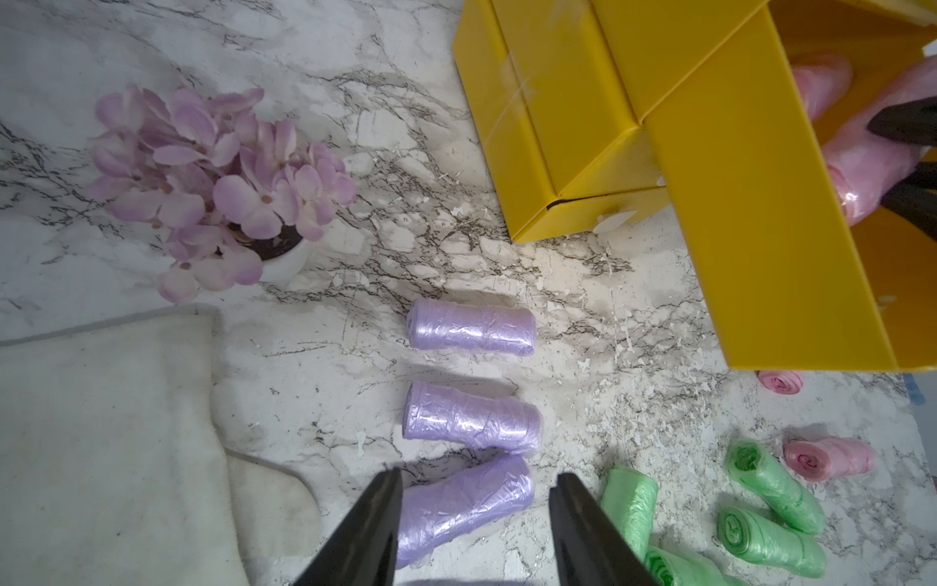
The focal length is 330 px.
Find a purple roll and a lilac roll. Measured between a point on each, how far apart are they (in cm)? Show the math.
Purple roll: pixel (444, 509), depth ≈ 21.1 cm
Lilac roll: pixel (444, 413), depth ≈ 22.3 cm
Difference in the image plane ≈ 5.3 cm
Depth difference = 22.3 − 21.1 = 1.2 cm
Total distance = √(difference in the image plane² + depth difference²) = √(5.3² + 1.2²) = 5.4 cm
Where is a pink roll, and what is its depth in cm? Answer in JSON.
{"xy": [827, 458], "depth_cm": 34.2}
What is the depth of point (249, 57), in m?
0.27
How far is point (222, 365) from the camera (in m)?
0.21
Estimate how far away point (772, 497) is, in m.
0.32
